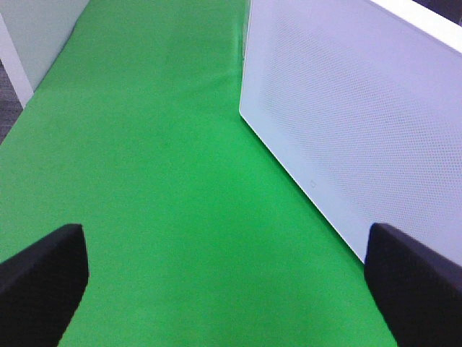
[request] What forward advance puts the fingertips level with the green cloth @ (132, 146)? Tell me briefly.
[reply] The approach depth from the fingertips to the green cloth @ (132, 146) is about 342 millimetres.
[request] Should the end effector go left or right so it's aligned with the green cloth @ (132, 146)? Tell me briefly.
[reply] The green cloth @ (132, 146) is positioned to the gripper's left.
